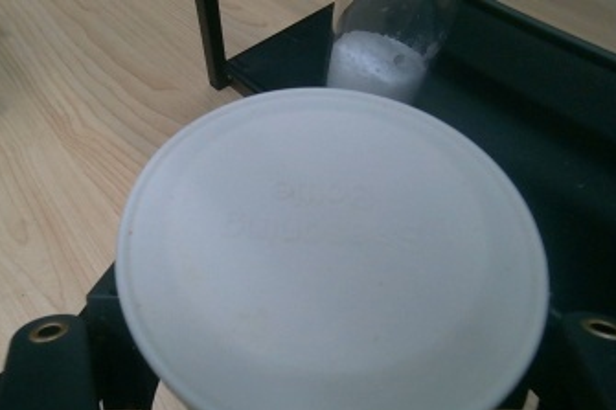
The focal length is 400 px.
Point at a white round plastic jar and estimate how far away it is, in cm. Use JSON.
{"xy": [331, 258], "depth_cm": 7.1}
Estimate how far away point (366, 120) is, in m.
0.086
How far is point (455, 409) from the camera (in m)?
0.057
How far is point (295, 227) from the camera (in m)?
0.074
